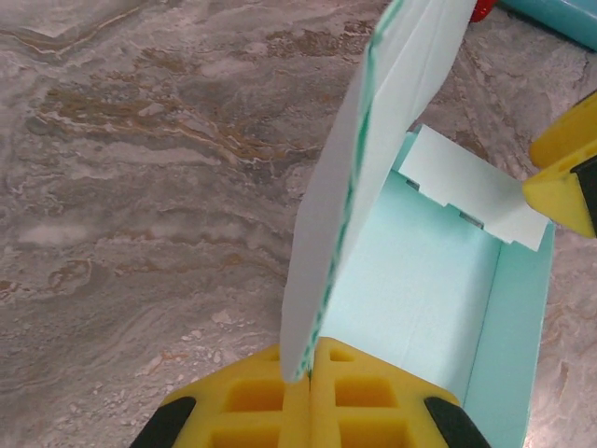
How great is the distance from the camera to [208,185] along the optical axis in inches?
9.07

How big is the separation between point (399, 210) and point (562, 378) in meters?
0.153

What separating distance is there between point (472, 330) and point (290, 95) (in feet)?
0.658

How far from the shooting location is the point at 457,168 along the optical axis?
8.75 inches

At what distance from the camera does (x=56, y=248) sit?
199mm

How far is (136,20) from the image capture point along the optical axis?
0.858 ft

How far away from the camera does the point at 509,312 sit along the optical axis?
0.214 meters

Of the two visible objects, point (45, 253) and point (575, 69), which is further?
point (575, 69)

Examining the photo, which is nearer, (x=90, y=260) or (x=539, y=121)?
(x=90, y=260)

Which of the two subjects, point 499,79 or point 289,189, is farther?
point 499,79

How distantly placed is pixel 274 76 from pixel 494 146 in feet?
0.602

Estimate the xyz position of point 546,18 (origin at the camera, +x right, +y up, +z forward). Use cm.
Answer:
(23.3, 19.8, 34.7)

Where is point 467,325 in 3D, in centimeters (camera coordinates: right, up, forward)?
(10.1, -6.2, 22.4)

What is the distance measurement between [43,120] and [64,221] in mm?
69

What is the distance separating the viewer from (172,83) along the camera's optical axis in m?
0.250

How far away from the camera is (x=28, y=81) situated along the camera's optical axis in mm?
228

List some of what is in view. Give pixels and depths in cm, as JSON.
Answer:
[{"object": "pale sky-blue thin-card paper box", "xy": [420, 280], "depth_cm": 22.6}]

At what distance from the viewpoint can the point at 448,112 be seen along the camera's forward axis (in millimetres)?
295
